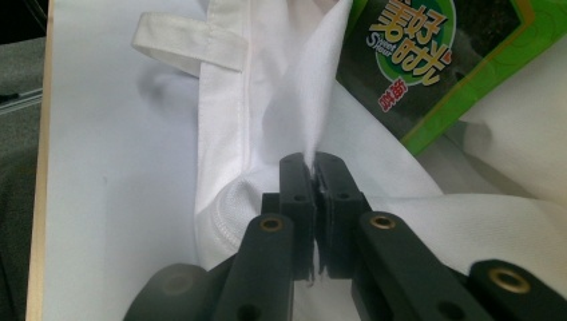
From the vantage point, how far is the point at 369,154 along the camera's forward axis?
6.18 inches

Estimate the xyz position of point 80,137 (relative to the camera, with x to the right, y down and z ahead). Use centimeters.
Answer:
(-15.0, -1.7, 21.4)

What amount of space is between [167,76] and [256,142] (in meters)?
0.122

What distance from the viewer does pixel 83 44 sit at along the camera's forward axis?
280 millimetres

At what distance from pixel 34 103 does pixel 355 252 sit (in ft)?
5.045

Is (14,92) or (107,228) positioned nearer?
(107,228)

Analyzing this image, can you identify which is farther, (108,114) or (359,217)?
(108,114)

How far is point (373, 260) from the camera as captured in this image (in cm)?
6.3

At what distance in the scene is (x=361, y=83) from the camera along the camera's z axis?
7.37 inches

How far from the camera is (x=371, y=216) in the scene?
0.246 feet

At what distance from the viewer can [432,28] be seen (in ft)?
0.446

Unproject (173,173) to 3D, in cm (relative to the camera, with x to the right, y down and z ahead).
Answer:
(-7.4, 0.9, 19.5)

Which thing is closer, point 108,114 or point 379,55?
point 379,55

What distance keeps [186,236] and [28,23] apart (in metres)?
1.522

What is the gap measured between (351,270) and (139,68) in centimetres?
25.6

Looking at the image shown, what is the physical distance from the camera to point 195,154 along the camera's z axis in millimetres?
203

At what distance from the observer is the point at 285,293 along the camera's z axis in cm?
5.1

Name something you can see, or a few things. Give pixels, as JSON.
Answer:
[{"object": "white cloth", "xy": [314, 100]}]
